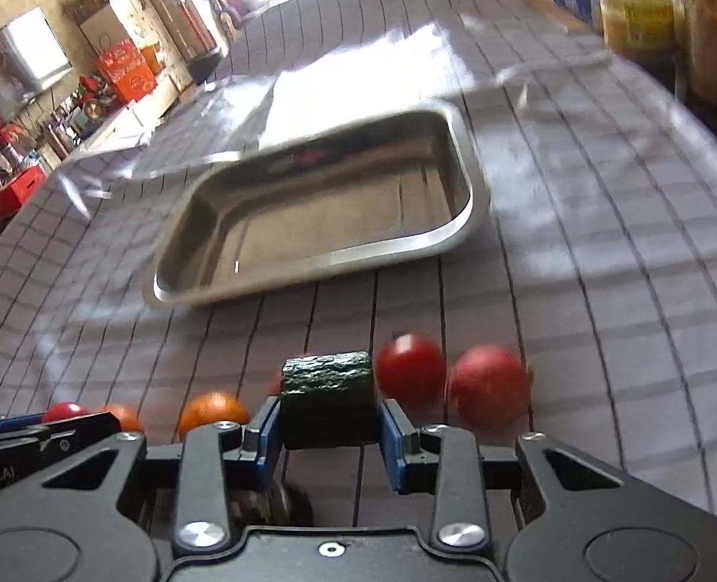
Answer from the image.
The distance from the TV @ [8, 65] to the point at [711, 247] is 3.977 m.
The point at [711, 247] and the point at [331, 108] differ in depth, and the closer of them is the point at [711, 247].
The point at [198, 63] and the point at [330, 5] sit about 3.462 m from each other.
Comparing the point at [146, 152] and the TV @ [8, 65], the smaller distance from the camera belongs to the point at [146, 152].
Between the point at [331, 108] and the point at [347, 267], the distance is 0.270 m.
